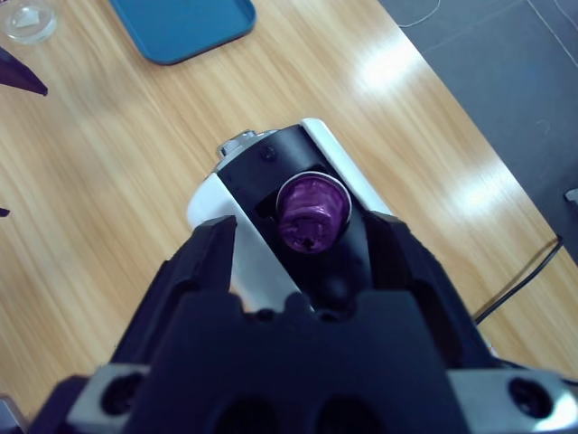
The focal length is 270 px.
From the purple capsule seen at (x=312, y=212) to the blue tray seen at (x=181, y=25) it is 0.40 m.
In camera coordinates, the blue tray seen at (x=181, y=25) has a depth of 0.36 m.
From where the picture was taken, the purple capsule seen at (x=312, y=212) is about 0.11 m away.
